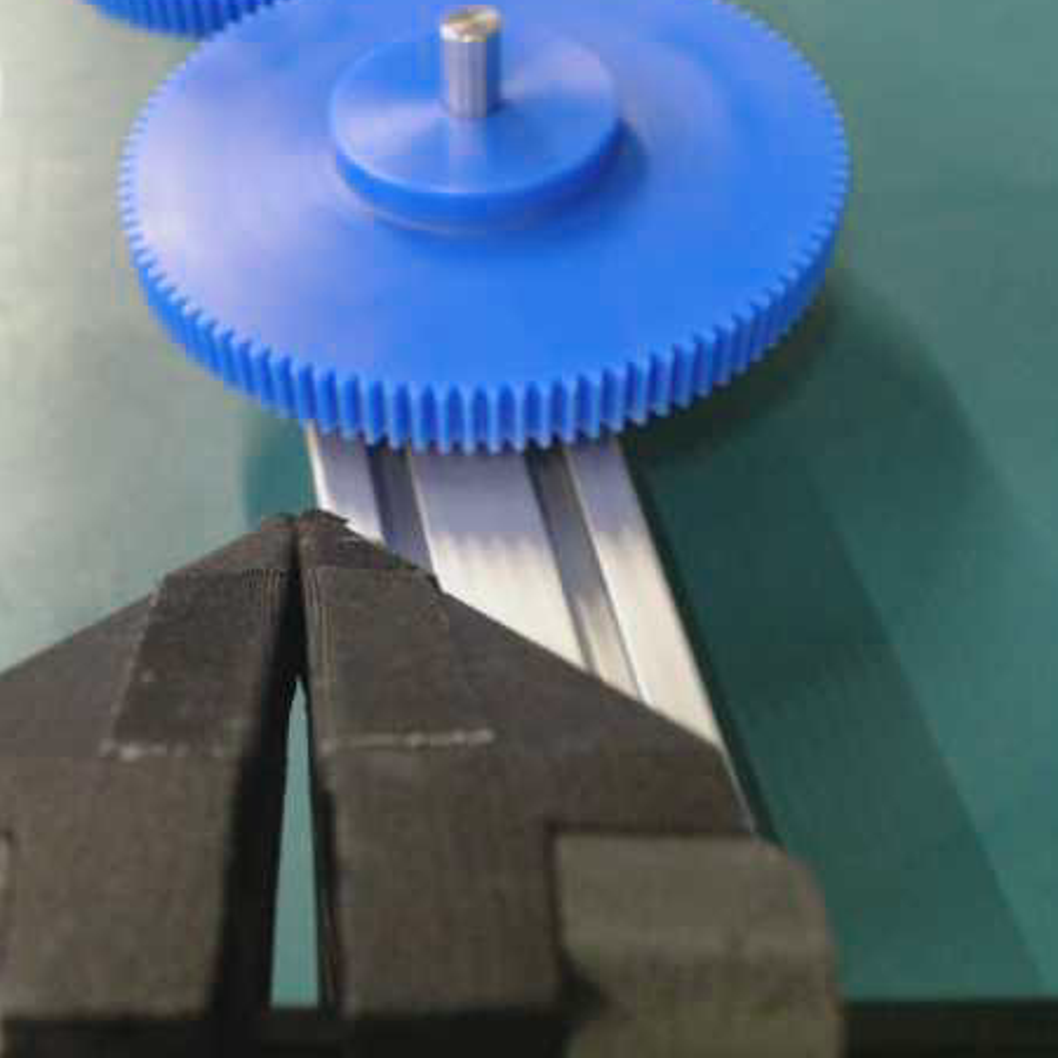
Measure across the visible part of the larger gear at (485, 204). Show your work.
Physical size ≈ 14.7 cm
Edge pixels: (123, 204), (842, 204)
Size in pixels = 842 − 123 = 719 px
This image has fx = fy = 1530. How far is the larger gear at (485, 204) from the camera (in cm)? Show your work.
Distance = focal length × physical size / size in pixels = 1530 × 14.7 / 719 = 31.3 cm
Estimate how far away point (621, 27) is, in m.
0.348
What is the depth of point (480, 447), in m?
0.309
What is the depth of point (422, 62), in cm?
33.0
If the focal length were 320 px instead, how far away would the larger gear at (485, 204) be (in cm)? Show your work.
Distance = focal length × physical size / size in pixels = 320 × 14.7 / 719 = 6.5 cm
